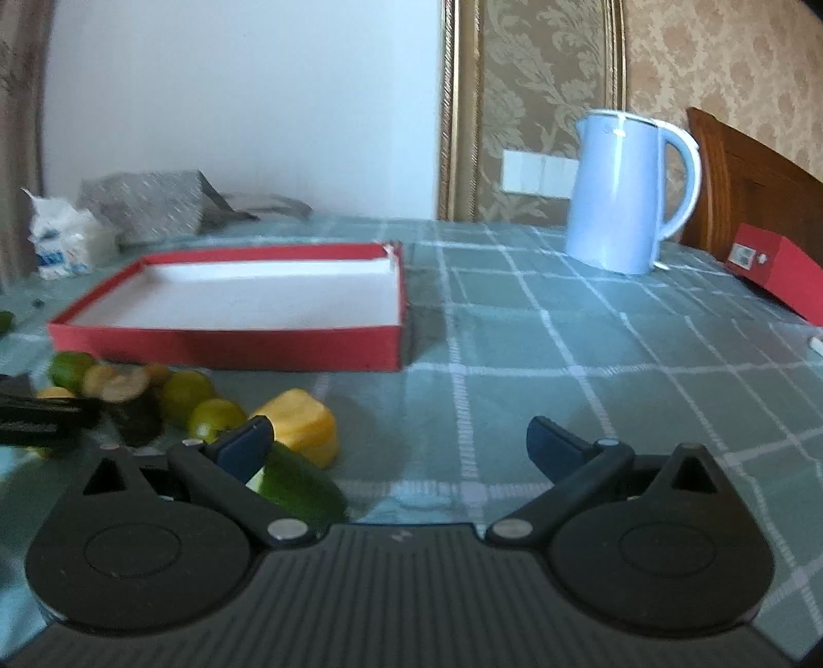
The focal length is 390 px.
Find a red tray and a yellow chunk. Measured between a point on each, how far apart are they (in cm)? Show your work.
Red tray: pixel (324, 307), depth ≈ 34.2 cm
Yellow chunk: pixel (304, 425), depth ≈ 17.4 cm
Offset across the image ≈ 6.8 cm
Depth offset = 34.2 - 17.4 = 16.8 cm
Distance = sqrt(offset across the image^2 + depth offset^2) = sqrt(6.8^2 + 16.8^2) = 18.1 cm
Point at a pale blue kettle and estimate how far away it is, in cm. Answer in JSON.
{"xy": [618, 228], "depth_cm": 46.1}
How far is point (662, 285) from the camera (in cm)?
44.4
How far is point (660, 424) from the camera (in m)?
0.204
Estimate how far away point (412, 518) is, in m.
0.154
